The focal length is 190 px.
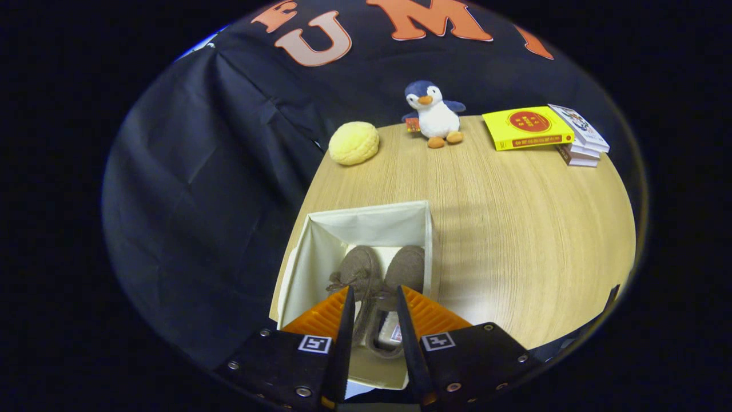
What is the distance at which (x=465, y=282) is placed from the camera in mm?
277

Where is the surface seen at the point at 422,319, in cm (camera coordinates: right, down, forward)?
(2.9, 7.0, 9.0)

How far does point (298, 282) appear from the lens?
0.246 m

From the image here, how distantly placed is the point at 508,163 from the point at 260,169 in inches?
38.80

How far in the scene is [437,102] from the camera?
380 millimetres

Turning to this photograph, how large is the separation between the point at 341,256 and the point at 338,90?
74.4cm

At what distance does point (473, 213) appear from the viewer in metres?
0.341

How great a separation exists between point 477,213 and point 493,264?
0.123m

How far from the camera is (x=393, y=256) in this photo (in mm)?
336

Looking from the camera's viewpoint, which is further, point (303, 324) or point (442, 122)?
point (442, 122)

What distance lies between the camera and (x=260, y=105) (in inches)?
25.25

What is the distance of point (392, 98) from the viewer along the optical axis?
59.3 cm

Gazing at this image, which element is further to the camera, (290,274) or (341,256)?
(341,256)

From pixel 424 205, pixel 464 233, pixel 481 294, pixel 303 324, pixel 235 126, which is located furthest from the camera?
pixel 235 126

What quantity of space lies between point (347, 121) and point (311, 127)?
0.191 metres

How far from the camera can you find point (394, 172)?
19.09 inches

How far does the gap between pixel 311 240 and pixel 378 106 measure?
67.8 cm

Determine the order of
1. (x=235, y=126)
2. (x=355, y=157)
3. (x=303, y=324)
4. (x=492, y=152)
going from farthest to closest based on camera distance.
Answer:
1. (x=235, y=126)
2. (x=355, y=157)
3. (x=492, y=152)
4. (x=303, y=324)

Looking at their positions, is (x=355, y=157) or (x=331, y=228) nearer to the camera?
(x=331, y=228)

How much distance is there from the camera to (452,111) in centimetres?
40.0

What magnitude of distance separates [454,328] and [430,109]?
51.4cm

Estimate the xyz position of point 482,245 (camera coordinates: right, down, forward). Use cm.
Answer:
(20.6, 6.9, 30.0)

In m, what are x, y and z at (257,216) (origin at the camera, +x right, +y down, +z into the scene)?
(-0.537, 0.014, 0.766)
